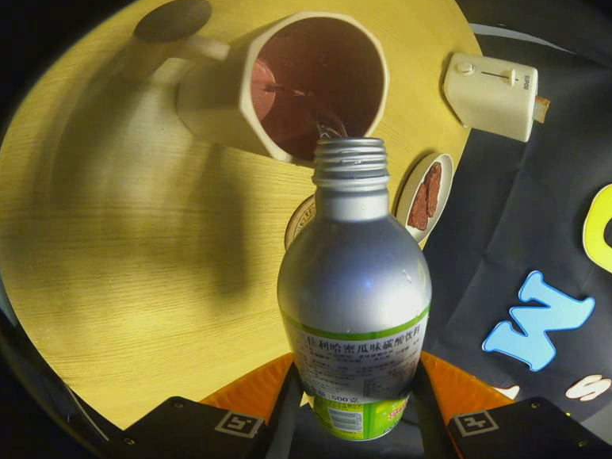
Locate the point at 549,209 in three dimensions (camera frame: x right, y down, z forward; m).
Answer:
(0.627, -0.083, 0.458)

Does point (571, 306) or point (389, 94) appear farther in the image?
point (571, 306)

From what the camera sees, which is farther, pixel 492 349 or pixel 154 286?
pixel 492 349

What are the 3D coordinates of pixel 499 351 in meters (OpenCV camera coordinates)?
(0.568, 0.423, 0.540)

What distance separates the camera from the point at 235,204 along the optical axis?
24.3 cm

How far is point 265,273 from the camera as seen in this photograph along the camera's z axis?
30.0 centimetres

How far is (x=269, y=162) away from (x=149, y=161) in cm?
11.7

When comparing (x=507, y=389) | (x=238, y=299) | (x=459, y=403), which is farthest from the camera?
(x=507, y=389)

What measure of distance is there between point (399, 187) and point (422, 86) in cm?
20.4

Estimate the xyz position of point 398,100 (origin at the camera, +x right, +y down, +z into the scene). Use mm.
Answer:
(118, -215, 311)

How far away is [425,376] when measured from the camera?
9.7 centimetres

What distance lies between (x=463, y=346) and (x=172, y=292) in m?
0.80

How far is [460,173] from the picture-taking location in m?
0.62

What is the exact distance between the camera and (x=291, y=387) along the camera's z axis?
103 millimetres

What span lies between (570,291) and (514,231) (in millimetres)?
275

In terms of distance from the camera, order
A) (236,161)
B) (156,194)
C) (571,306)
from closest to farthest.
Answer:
(156,194)
(236,161)
(571,306)

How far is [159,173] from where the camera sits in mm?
186

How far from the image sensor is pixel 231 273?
0.27m

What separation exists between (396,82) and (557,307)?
759 millimetres

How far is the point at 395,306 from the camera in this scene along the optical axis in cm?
7.7

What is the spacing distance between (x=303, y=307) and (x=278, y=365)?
0.217ft

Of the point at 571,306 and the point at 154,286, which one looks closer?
the point at 154,286

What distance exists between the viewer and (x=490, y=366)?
55.3cm
